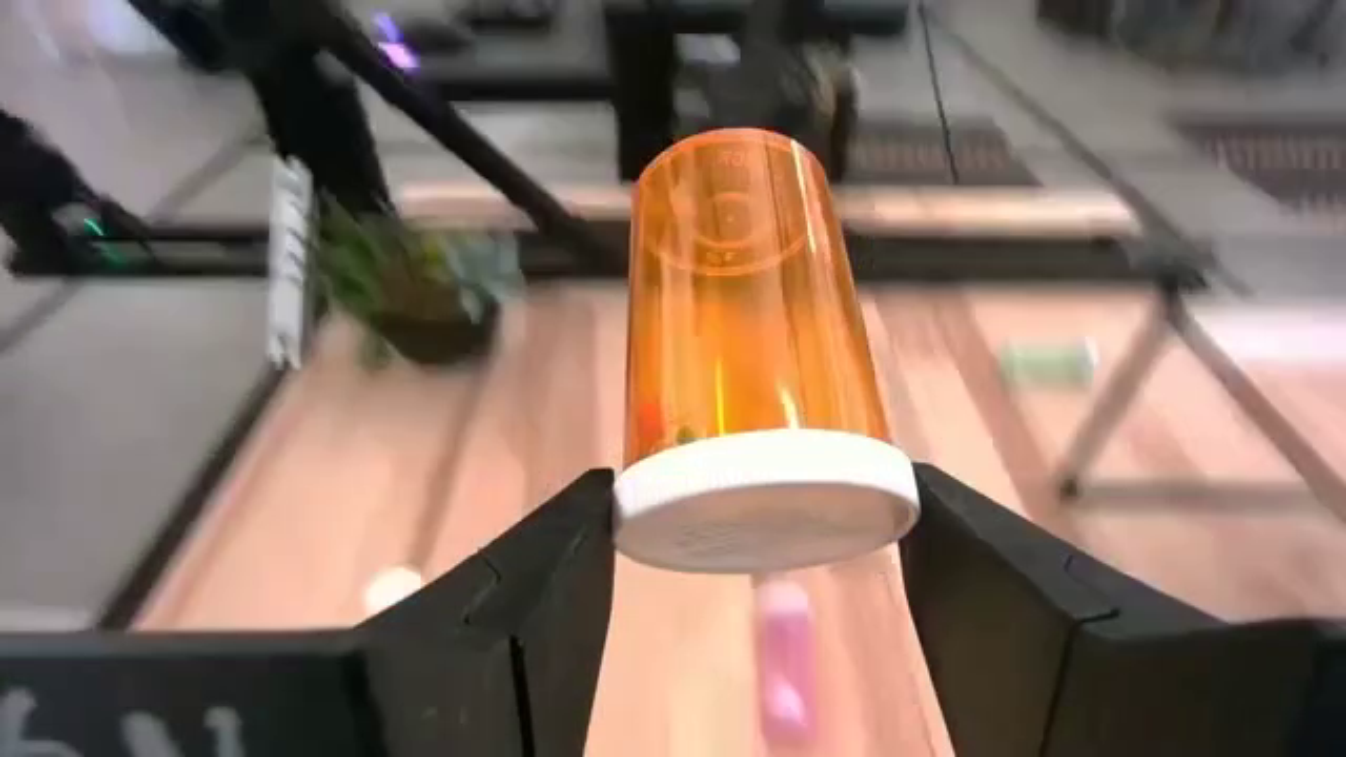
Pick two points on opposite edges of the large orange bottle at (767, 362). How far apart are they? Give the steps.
Physical span ~ 7.5 cm
Edges: (767, 133), (767, 568)
Span in pixels = 568 - 133 = 435 px
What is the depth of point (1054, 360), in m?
0.524
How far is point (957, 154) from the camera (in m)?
2.901
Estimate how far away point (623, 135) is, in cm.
91.1
